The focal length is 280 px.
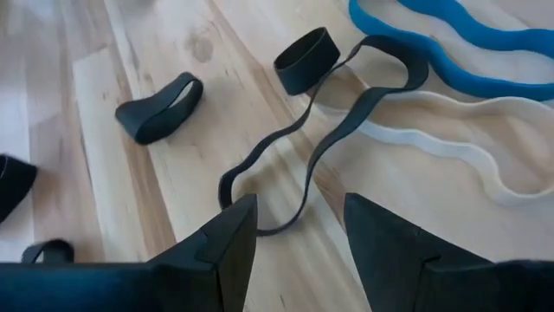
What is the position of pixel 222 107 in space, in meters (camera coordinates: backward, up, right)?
(-0.198, 0.036, -0.040)

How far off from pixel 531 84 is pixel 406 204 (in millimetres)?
98

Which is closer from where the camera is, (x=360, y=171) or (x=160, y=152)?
(x=360, y=171)

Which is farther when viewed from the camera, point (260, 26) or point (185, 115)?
point (260, 26)

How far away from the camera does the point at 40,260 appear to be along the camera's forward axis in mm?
159

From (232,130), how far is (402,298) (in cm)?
14.5

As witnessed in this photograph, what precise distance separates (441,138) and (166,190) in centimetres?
17.0

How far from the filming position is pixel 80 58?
0.25m

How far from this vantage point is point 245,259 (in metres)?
0.08

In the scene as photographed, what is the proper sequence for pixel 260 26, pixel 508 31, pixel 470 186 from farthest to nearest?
pixel 260 26 → pixel 508 31 → pixel 470 186

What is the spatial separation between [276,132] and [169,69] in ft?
0.36

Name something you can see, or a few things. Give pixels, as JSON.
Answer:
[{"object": "long black band", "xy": [321, 148]}]

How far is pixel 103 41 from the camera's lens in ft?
0.82

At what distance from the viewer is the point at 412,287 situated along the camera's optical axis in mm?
63

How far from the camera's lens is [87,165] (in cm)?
19.6

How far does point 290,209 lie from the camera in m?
0.16

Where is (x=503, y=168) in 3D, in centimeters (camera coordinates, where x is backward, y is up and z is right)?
(-14.9, -0.5, 12.1)

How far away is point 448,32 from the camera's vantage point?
191 mm
